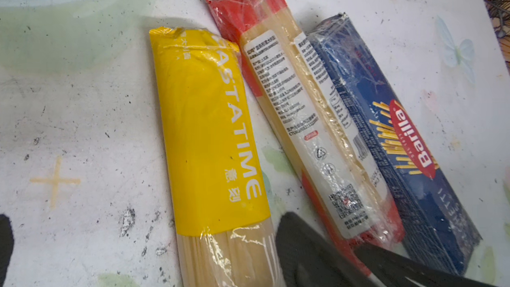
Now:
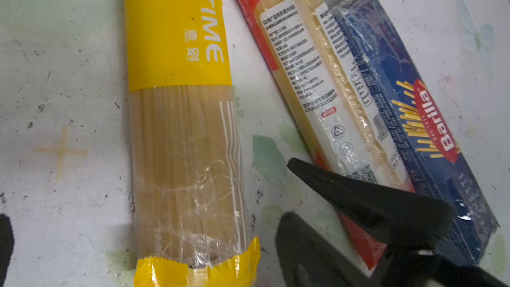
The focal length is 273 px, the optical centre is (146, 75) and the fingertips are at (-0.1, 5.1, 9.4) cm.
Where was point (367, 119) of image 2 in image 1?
[348, 140]
